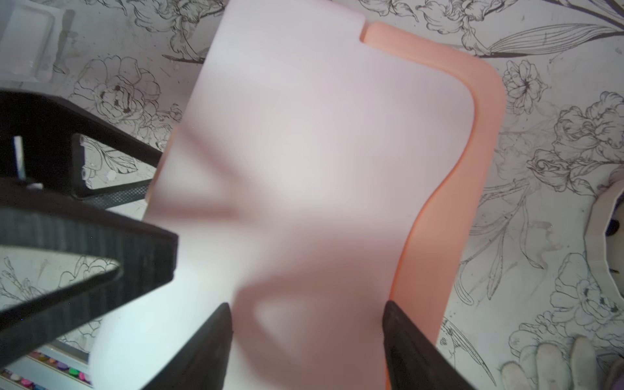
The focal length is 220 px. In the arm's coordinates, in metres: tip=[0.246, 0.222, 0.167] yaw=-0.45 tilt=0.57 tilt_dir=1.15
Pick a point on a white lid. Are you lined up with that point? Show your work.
White lid: at (320, 135)
Spot straight below the gripper: (307, 311)
Error right in the image: about 0.006 m
Error up in the image: about 0.075 m
Image right, in the arm's axes = (cos(yaw), sin(yaw)) = (cos(-0.45), sin(-0.45)) = (0.900, -0.435)
Image up, in the arm's axes = (-sin(yaw), cos(yaw)) = (0.435, 0.900)
Move = error right * image right + error up * image up = 0.006 * (0.900, -0.435) + 0.075 * (0.435, 0.900) = (0.038, 0.065) m
New position = tip + move = (0.246, 0.222) + (0.038, 0.065) = (0.284, 0.287) m
Distance to move = sqrt(0.038^2 + 0.065^2) = 0.075 m
Lined up (within 0.02 m)? 0.075 >= 0.02, so no
